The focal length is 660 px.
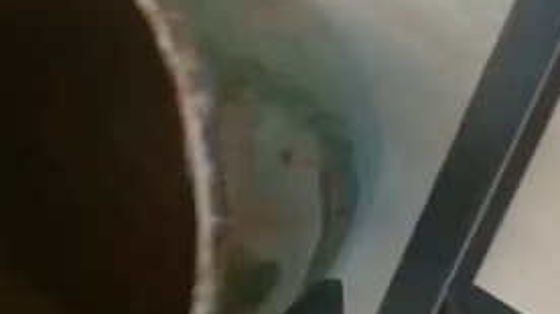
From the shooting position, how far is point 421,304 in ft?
0.509

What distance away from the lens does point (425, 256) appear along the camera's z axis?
15.3 cm

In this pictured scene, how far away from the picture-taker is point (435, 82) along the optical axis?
0.572 feet

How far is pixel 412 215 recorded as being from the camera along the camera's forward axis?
0.176 m

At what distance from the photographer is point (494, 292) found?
0.323 metres

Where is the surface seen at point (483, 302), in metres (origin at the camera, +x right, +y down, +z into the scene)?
(0.029, 0.021, 0.091)

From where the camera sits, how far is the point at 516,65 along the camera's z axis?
0.141 metres

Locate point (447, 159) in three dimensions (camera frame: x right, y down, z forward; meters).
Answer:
(0.039, 0.001, 0.150)

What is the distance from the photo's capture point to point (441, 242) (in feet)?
0.495

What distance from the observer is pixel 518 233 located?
316 mm

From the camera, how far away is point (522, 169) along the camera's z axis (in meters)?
0.314

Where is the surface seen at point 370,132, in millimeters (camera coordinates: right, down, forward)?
(26, -7, 183)
